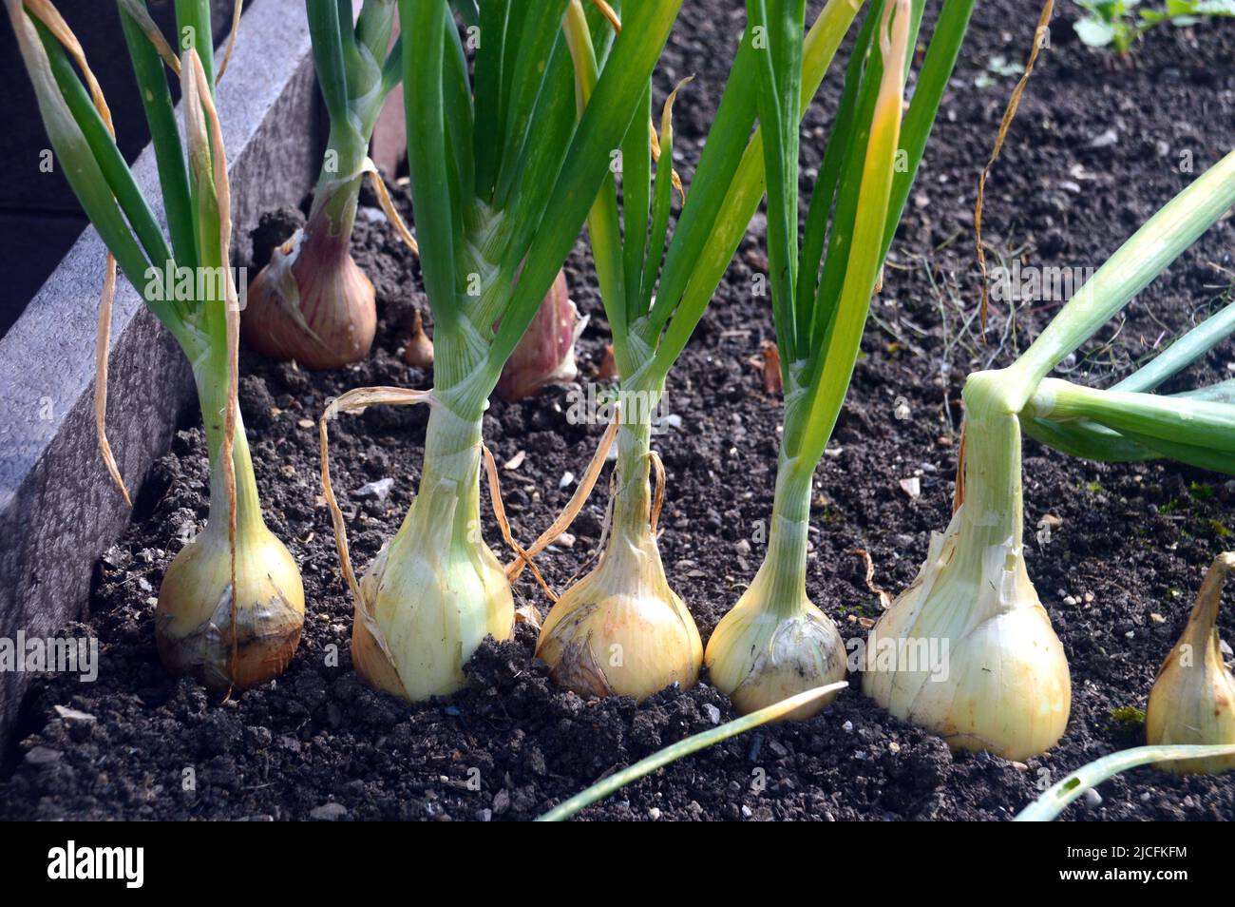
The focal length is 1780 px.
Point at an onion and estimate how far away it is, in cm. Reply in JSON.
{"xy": [977, 613], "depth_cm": 70.0}
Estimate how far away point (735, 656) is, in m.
0.730
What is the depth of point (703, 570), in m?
0.862
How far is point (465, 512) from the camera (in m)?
0.719
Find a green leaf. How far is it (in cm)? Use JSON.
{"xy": [684, 750], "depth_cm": 64.0}
